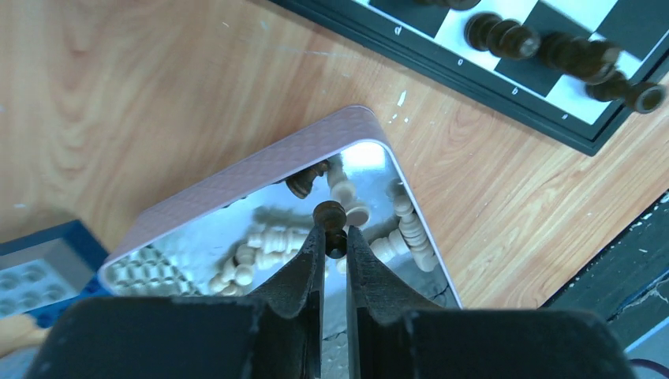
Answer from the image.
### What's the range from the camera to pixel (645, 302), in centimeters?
~30cm

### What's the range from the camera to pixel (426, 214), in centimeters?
~24cm

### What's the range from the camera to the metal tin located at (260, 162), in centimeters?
~19cm

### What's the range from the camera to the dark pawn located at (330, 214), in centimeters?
~15cm

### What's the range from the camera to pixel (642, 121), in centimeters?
~21cm

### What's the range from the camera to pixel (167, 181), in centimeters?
~21cm

